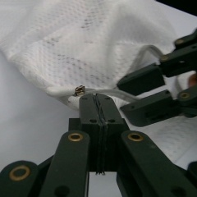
(1) Say which is nearer to the lens: the surface at column 29, row 148 or the surface at column 191, row 147.
Solution: the surface at column 29, row 148
(2) Do you think the surface at column 189, row 152 or the surface at column 8, row 64 is closer to the camera?
Solution: the surface at column 189, row 152
(3) Tell me how far into the scene the surface at column 22, row 77 sits, measured from the camera. Round it.
Solution: 20 cm
